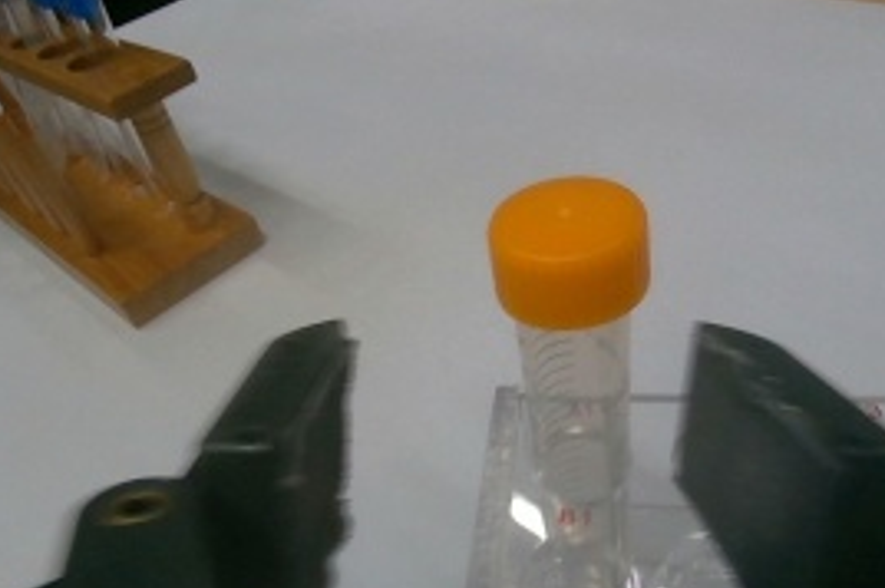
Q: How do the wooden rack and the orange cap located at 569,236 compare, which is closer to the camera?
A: orange cap
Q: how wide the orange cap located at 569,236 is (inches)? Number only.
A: 0.7
